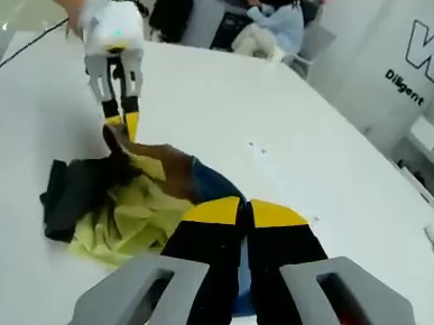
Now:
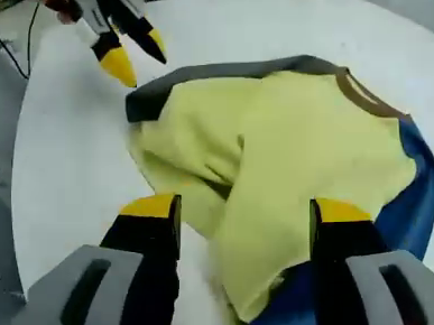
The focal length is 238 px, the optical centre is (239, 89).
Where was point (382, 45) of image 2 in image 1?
[293, 148]
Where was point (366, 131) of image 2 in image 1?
hidden
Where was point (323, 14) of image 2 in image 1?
[255, 99]
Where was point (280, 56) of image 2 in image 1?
[187, 143]
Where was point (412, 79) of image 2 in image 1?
[300, 190]
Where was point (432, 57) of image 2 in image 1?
[341, 167]
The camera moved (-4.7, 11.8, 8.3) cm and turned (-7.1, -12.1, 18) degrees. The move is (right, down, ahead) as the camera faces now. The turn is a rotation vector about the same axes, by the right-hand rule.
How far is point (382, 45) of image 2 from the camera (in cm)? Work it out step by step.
Match in image 1: (293, 148)
Lens distortion: too large to triangulate
Estimated depth ~ 48.8 cm
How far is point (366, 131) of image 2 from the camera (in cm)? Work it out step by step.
Match in image 1: hidden, so can't triangulate
Estimated depth ~ 24.9 cm
